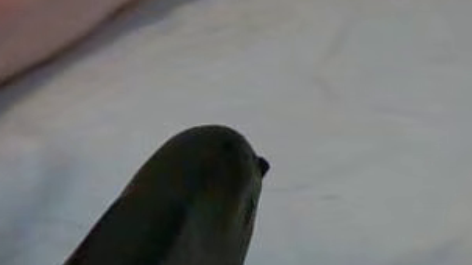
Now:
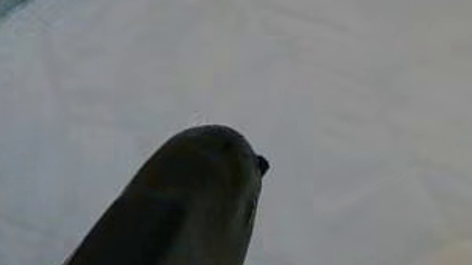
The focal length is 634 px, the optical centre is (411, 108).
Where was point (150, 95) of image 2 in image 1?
[286, 171]
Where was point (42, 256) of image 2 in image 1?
out of view
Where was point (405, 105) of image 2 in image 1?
out of view
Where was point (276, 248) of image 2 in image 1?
out of view
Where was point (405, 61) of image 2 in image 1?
out of view
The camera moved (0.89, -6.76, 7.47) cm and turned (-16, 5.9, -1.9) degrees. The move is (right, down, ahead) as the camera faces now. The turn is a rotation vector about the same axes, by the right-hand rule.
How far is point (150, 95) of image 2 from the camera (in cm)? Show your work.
Same point in image 1: (286, 171)
Lens distortion: small
Without the rotation = (286, 171) rotated by (16, -5.9, 1.9) degrees = (215, -14)
Disparity in y = -14 - 95 = -109 px
Pixels from centre = -14 - 108 = -122 px
Depth = (focal length * move down - pixels from centre * move ahead) / disparity = (634 * (-6.76) - (-122) * 7.47) / (-109) = (-4285.84 - (-911.34)) / (-109) = -3374.5 / (-109) = 31.0 cm
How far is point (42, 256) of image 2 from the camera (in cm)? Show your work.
Same point in image 1: out of view, so can't triangulate
Depth by eye ~ 27.2 cm
